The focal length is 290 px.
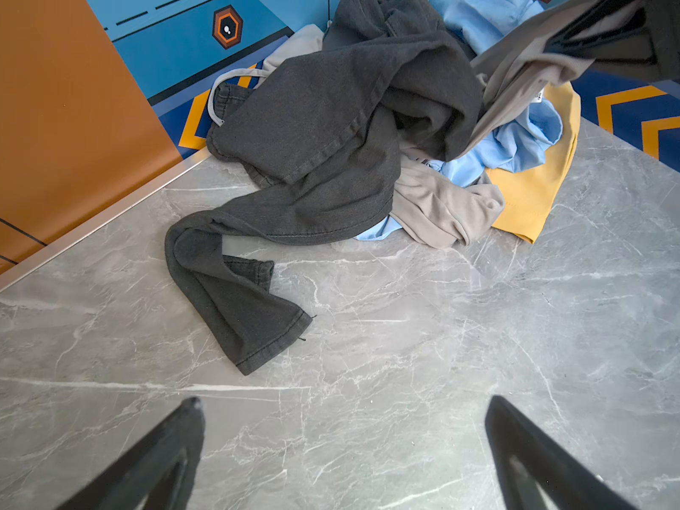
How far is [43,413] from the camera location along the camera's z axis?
289 mm

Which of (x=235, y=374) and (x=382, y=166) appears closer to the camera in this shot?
(x=235, y=374)

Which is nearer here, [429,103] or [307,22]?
[429,103]

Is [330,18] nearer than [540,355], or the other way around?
[540,355]

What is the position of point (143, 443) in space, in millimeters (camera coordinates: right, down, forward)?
(-49, 44, 73)

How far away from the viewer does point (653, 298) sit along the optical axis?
0.35 m

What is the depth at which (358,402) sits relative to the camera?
0.975 feet

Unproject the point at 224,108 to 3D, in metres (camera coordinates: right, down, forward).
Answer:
(-0.169, -0.200, 0.418)

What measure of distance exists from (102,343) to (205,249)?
14.1 cm

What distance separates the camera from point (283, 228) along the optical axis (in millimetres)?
356

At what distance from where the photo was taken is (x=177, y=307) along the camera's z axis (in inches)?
13.16

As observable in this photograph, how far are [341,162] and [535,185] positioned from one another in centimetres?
27.0

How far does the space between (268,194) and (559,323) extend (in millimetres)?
393

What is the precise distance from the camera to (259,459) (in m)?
0.28

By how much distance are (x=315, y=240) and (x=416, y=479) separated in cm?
25.4

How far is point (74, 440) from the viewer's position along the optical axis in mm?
281

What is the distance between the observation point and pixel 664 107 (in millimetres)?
456
